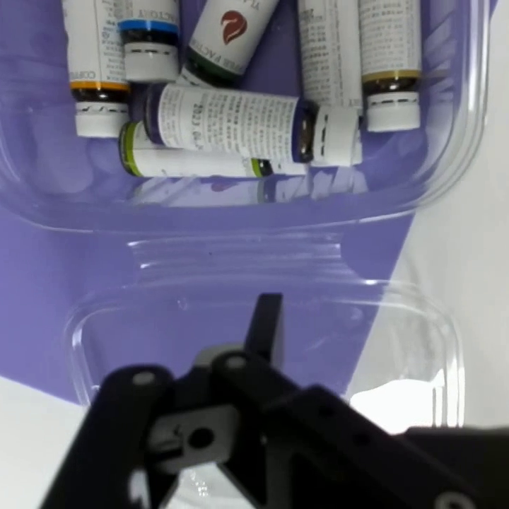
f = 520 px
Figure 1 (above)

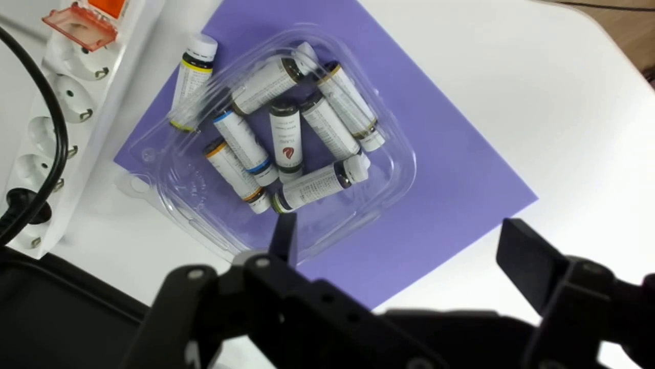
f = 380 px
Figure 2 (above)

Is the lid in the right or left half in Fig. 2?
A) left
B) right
A
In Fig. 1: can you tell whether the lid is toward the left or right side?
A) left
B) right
B
